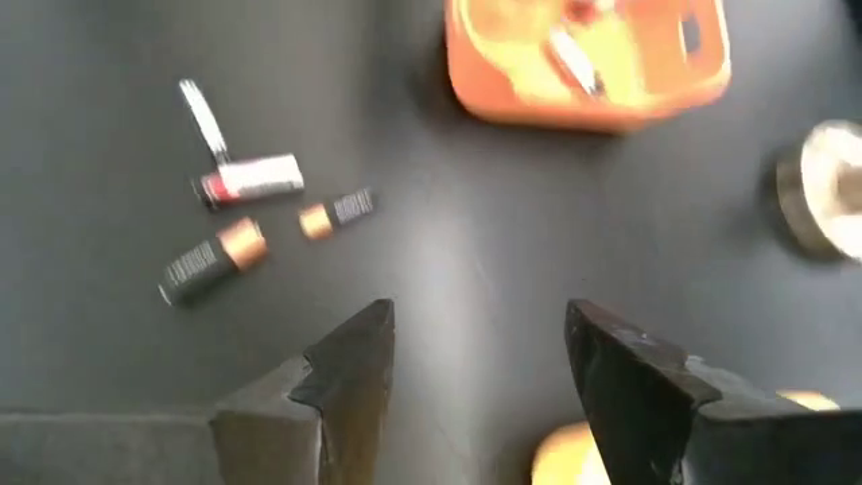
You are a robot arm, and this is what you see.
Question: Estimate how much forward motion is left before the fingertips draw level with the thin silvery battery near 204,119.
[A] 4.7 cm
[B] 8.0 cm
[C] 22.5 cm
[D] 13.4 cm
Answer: D

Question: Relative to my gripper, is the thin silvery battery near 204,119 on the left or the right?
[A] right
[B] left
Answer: B

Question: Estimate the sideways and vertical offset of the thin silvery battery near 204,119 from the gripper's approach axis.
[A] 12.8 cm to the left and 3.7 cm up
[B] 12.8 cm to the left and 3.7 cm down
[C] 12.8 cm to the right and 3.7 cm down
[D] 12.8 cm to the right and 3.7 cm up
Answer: A

